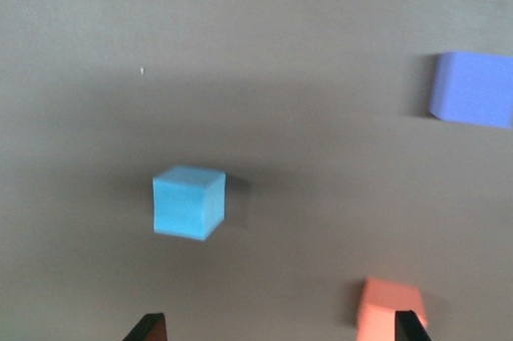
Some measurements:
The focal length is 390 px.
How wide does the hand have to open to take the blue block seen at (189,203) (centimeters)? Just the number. 7.9
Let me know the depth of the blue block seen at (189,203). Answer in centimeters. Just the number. 40.2
